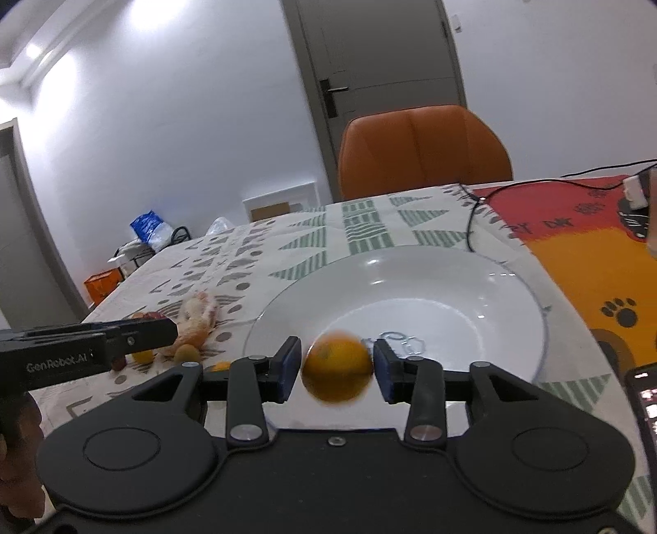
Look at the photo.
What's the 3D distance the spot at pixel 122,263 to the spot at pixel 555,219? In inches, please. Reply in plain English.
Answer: Measured in 3D, the distance from the spot at pixel 122,263 to the spot at pixel 555,219 is 93.5 inches.
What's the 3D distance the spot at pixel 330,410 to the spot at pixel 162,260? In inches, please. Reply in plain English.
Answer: Measured in 3D, the distance from the spot at pixel 330,410 to the spot at pixel 162,260 is 21.1 inches.
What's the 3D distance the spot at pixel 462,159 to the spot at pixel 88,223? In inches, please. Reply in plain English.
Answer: Measured in 3D, the distance from the spot at pixel 462,159 to the spot at pixel 88,223 is 103.2 inches.
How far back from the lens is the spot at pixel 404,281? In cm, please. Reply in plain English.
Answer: Measured from the camera, the spot at pixel 404,281 is 26.4 centimeters away.
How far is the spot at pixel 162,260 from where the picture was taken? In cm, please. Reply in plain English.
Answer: The depth of the spot at pixel 162,260 is 56.2 centimeters.
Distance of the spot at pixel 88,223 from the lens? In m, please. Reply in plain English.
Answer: Measured from the camera, the spot at pixel 88,223 is 1.862 meters away.
